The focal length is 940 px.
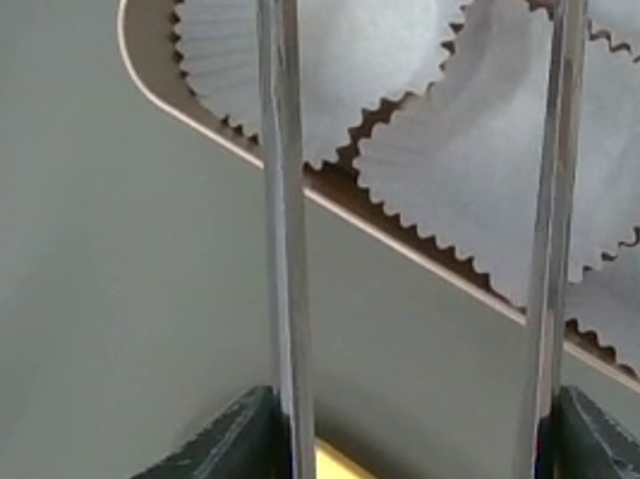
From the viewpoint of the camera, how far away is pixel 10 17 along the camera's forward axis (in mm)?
293

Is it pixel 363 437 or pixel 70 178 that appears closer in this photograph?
pixel 363 437

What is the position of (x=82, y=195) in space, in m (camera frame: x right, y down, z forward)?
(-0.070, -0.013, 0.292)

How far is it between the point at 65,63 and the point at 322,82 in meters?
0.081

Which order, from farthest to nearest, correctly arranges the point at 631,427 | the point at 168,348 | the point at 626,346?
the point at 168,348
the point at 631,427
the point at 626,346

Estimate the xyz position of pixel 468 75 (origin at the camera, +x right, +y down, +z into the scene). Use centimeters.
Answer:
(3.8, -4.2, 24.1)

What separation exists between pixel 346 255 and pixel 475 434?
63 mm

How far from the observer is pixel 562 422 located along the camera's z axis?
0.128 meters

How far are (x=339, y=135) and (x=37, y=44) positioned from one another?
0.346ft

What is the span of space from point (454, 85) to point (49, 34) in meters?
0.125

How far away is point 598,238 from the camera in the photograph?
0.221 metres

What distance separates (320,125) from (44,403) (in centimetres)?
13.0

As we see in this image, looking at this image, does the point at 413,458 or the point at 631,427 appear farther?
the point at 413,458

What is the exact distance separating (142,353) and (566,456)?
0.189 metres

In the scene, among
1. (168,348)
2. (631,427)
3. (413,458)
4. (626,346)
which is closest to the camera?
(626,346)

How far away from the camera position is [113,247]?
290 mm

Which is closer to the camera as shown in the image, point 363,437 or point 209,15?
point 209,15

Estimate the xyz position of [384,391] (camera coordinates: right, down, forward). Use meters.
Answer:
(0.019, 0.044, 0.268)

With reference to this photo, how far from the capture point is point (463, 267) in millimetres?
220

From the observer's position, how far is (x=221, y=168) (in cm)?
27.7

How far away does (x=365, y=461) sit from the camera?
0.272 m

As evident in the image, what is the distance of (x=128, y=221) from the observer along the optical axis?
28.8 centimetres

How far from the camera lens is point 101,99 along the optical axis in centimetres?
28.6
